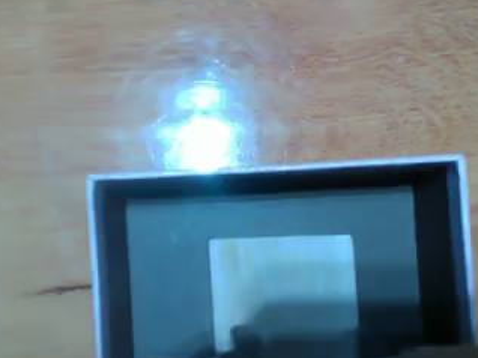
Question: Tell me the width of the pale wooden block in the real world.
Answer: ~5.1 cm.

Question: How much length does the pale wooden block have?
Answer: ~7.6 cm.

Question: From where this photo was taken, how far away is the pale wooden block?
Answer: ~36.2 cm.

